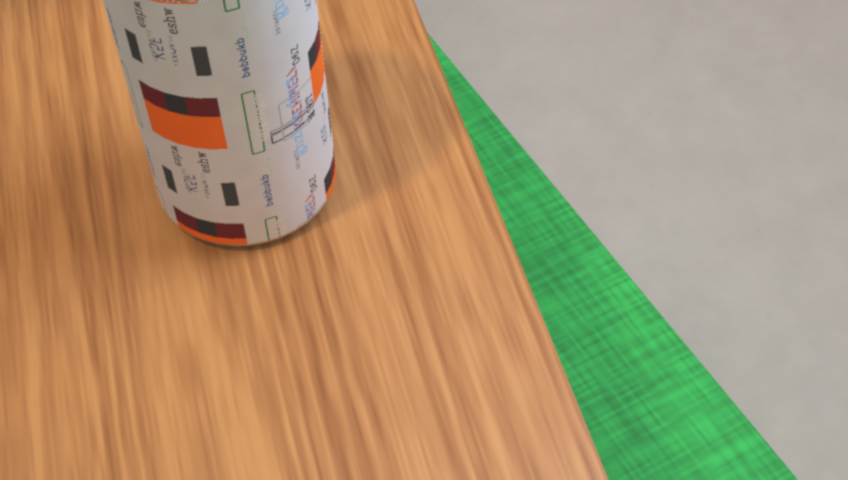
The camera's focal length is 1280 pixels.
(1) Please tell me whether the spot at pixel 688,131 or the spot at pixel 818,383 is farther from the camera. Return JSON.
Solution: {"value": "spot at pixel 688,131"}
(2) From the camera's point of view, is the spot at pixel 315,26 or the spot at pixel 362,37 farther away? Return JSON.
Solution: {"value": "spot at pixel 362,37"}
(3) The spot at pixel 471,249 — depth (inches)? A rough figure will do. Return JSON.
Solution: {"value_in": 18}
